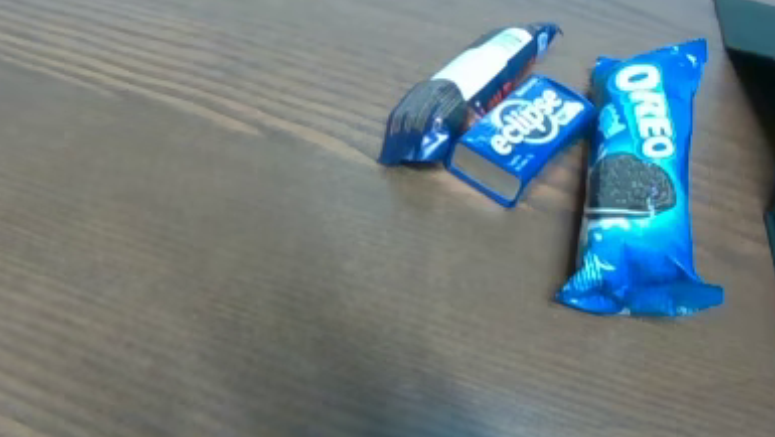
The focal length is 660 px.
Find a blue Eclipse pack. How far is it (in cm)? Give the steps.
Position in the image: (544, 113)
Endpoints: (494, 111), (546, 162)
Size in the image = sqrt((546 - 494)**2 + (162 - 111)**2) = 73 px
True size ~ 3.5 cm
Depth = focal length * true size / size in the image = 660 * 3.5 / 73 = 31.6 cm
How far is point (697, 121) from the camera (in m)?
0.37
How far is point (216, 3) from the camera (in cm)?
38.7
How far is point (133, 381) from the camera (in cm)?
22.9
